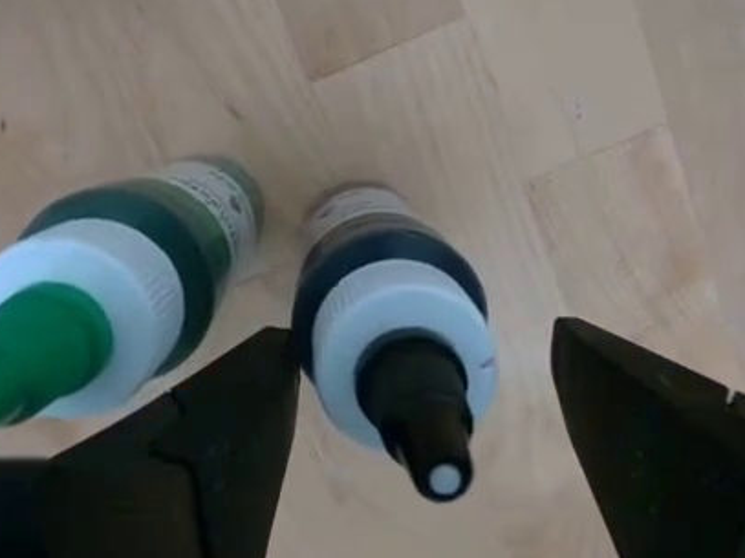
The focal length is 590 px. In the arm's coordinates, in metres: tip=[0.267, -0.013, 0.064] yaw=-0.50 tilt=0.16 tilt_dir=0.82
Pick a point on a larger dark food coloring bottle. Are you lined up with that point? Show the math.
Larger dark food coloring bottle: pixel (394, 339)
Spot straight below the gripper: (428, 338)
Error right in the image ≈ -0.008 m
Error up in the image ≈ 0.010 m
Image right, in the arm's axes = (cos(yaw), sin(yaw)) = (cos(-0.50), sin(-0.50)) = (0.878, -0.479)
Image up, in the arm's axes = (-sin(yaw), cos(yaw)) = (0.479, 0.878)
Move = error right * image right + error up * image up = -0.008 * (0.878, -0.479) + 0.010 * (0.479, 0.878) = (-0.002, 0.013) m
Target = tip + move = (0.267, -0.013) + (-0.002, 0.013) = (0.265, 0.000) m
Distance to move = sqrt((-0.002)^2 + 0.013^2) = 0.013 m
Lined up (within 0.02 m)? 0.013 < 0.02, so yes
